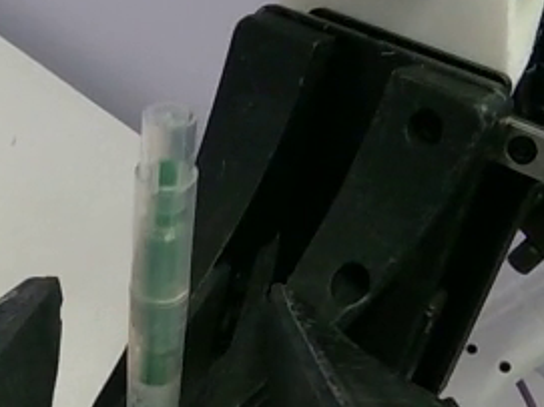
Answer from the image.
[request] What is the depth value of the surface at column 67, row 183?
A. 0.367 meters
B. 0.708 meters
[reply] B.
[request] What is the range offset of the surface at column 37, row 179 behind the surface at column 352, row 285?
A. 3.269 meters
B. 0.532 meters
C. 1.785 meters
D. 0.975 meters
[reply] B.
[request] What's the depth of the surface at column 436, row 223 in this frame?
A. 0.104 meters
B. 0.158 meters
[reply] B.
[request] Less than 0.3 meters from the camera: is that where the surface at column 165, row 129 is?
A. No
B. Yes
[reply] B.
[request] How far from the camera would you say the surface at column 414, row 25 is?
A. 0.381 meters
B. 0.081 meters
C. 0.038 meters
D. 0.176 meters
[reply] D.
